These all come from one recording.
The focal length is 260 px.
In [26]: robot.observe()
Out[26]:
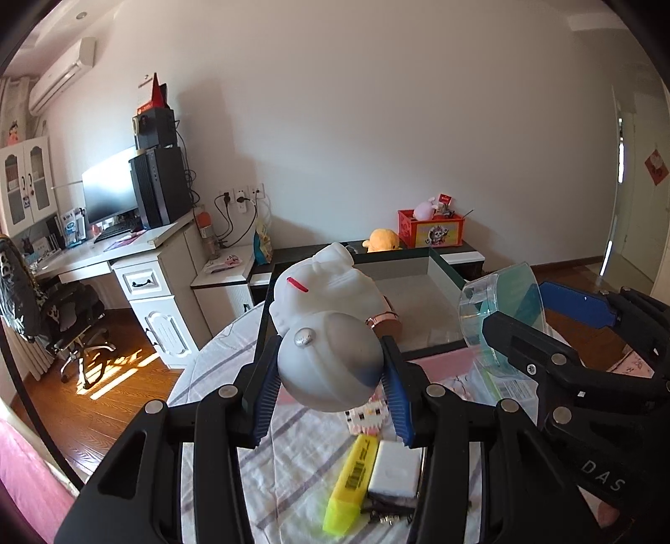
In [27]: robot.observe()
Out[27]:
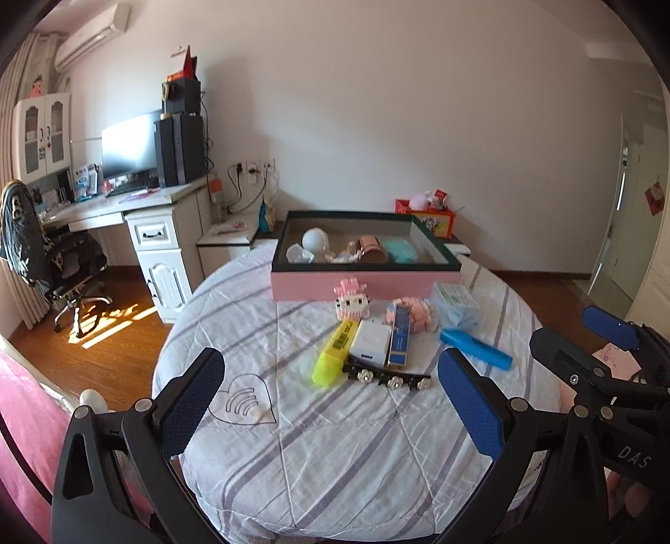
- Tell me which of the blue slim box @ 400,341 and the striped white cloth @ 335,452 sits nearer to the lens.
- It looks like the striped white cloth is nearer.
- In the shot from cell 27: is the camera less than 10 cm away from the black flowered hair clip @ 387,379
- no
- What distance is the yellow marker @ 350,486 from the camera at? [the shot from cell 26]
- Its depth is about 15.7 cm.
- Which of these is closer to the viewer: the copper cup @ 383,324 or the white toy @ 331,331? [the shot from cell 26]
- The white toy is nearer the lens.
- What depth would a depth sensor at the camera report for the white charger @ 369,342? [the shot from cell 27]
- The camera is 27.0 cm from the white charger @ 369,342.
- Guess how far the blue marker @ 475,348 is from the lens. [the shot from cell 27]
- About 26.6 cm from the camera.
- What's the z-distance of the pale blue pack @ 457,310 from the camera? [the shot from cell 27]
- It's 28.8 cm away.
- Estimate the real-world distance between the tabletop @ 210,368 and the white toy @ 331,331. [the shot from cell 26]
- Looks like 28.3 cm.
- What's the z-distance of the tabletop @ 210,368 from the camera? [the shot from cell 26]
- Roughly 30.0 cm from the viewpoint.
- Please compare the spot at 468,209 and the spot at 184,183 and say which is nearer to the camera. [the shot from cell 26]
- The closer one is the spot at 184,183.
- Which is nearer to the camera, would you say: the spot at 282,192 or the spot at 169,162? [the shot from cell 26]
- The spot at 169,162, it seems.
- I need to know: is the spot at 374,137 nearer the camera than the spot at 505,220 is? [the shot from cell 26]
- yes
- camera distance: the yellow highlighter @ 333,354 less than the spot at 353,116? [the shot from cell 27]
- yes
